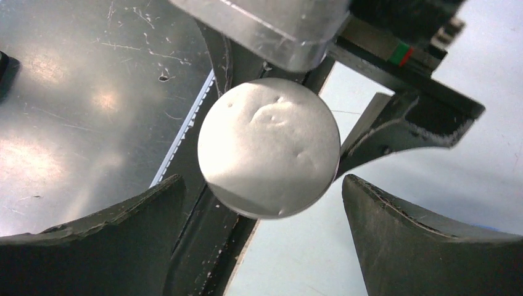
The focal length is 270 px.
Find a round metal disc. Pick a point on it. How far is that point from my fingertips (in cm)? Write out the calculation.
Where the fingertips would meet: at (262, 180), depth ≈ 14.9 cm
Round metal disc: at (269, 139), depth ≈ 15.0 cm
Ahead = object depth - fingertip depth = 15.0 - 14.9 = 0.1 cm
Right of the fingertips ≈ 0.4 cm
Down from the fingertips ≈ -2.3 cm
Total distance = √(ahead² + right² + down²) = √(0.1² + 0.4² + (-2.3)²) = 2.3 cm
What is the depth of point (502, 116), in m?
0.404
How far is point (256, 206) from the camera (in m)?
0.146
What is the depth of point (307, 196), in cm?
14.4
